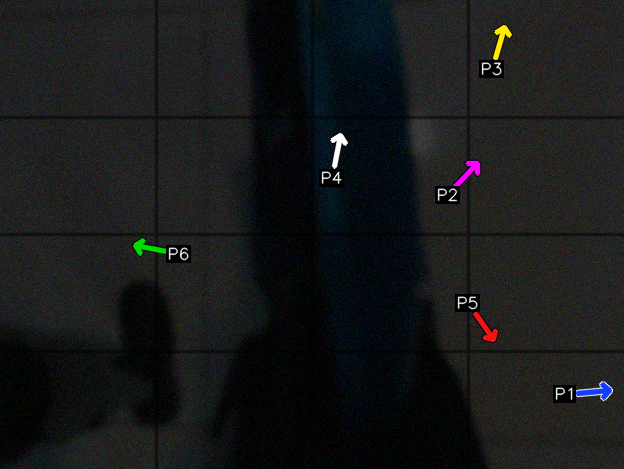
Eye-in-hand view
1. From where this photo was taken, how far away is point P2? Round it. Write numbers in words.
sixty-six centimetres
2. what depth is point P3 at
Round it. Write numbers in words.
sixty-five centimetres
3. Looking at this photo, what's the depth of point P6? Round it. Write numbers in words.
sixty-eight centimetres
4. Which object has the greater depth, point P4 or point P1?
point P1
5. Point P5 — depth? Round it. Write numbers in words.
sixty-eight centimetres
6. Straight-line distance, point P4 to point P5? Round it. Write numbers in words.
sixty-eight centimetres
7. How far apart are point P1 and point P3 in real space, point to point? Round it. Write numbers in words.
fifty centimetres
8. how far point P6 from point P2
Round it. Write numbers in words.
forty-eight centimetres
